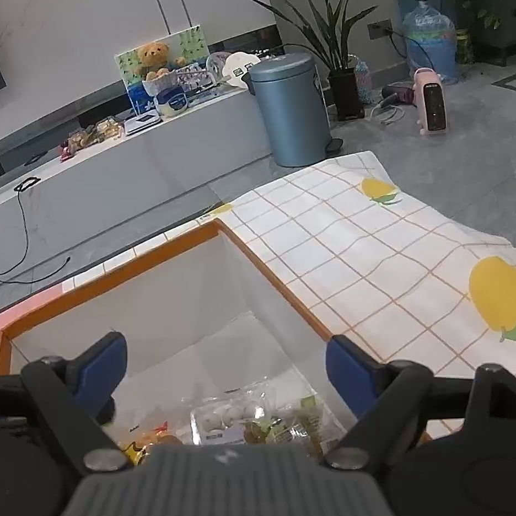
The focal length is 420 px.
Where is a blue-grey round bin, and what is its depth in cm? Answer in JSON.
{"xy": [290, 114], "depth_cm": 139.9}
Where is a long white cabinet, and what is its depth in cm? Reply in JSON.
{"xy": [124, 167], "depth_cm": 148.0}
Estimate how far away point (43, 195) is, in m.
1.414
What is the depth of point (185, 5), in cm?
151.6
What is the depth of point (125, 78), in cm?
155.8
